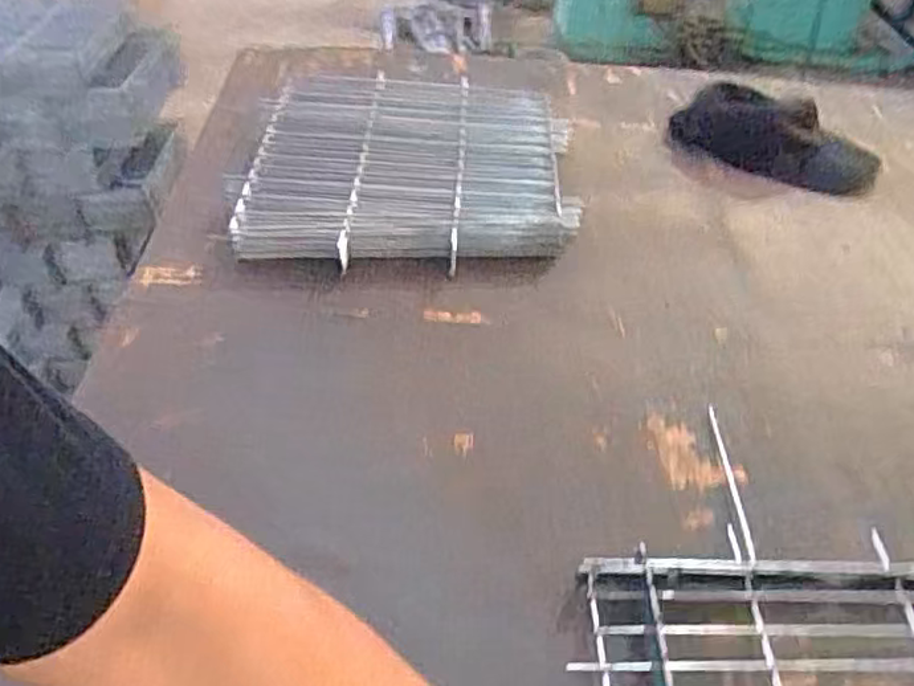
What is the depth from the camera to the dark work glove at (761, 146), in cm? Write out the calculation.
Edge pixels: (671, 113), (878, 173)
Real size across the line of sight: about 28.3 cm
Size in pixels = sqrt((878 - 671)^2 + (173 - 113)^2) = 216 px
Focal length: about 770 px
Depth = focal length * real size / size in pixels = 770 * 28.3 / 216 = 100.9 cm
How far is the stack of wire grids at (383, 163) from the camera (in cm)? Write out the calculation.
Edge pixels: (237, 196), (583, 212)
Real size across the line of sight: about 42.8 cm
Size in pixels = sqrt((583 - 237)^2 + (212 - 196)^2) = 346 px
Depth = focal length * real size / size in pixels = 770 * 42.8 / 346 = 95.2 cm
